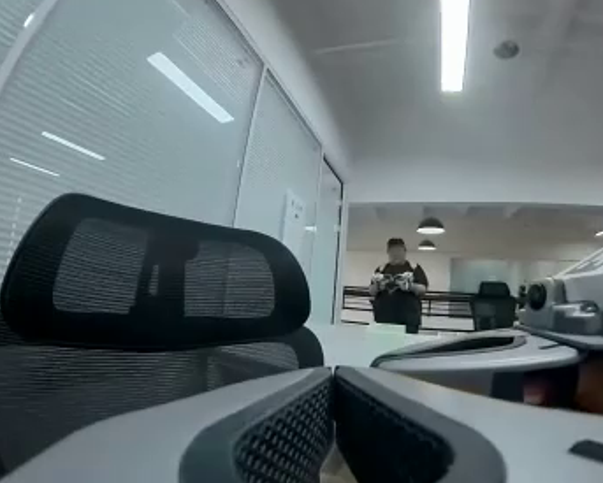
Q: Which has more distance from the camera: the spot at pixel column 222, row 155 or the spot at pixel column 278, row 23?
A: the spot at pixel column 278, row 23
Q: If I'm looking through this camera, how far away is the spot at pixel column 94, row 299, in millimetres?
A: 252 mm
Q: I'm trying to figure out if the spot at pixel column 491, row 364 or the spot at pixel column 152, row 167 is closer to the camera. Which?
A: the spot at pixel column 491, row 364
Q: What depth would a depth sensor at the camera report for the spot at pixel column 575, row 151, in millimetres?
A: 2199 mm
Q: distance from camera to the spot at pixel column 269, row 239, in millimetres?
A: 405 mm
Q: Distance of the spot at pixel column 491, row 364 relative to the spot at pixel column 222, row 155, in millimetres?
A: 1374 mm
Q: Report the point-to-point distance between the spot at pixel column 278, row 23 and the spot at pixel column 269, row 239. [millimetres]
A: 2031 mm
